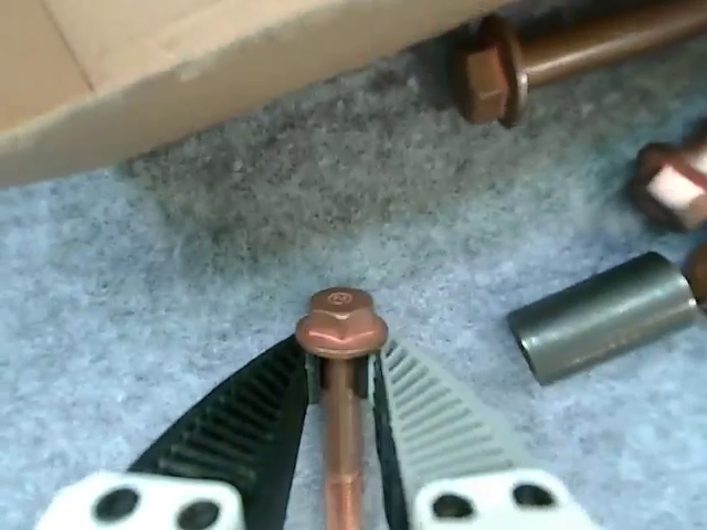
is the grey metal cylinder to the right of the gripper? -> yes, it's off to the right of the gripper.
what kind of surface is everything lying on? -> a speckled grey-blue felt-like surface
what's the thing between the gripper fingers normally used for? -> it's a bolt, used for fastening parts together.
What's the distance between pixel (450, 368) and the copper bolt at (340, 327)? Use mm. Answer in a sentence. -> The 3D distance between pixel (450, 368) and the copper bolt at (340, 327) comes to 34 mm.
